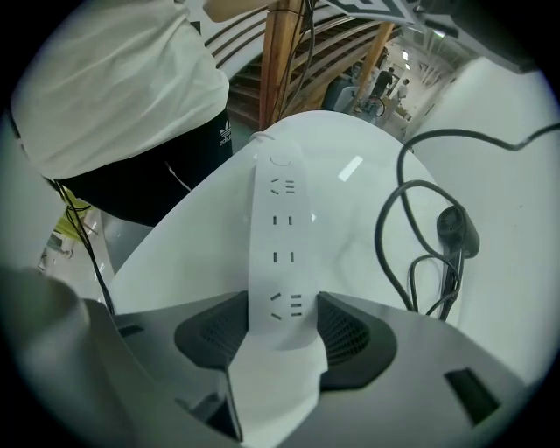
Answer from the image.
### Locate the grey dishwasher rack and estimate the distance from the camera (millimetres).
I don't see the grey dishwasher rack anywhere in the frame.

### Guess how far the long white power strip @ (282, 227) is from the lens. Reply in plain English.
The long white power strip @ (282, 227) sits about 111 millimeters away.

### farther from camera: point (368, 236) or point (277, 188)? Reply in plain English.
Looks like point (368, 236).

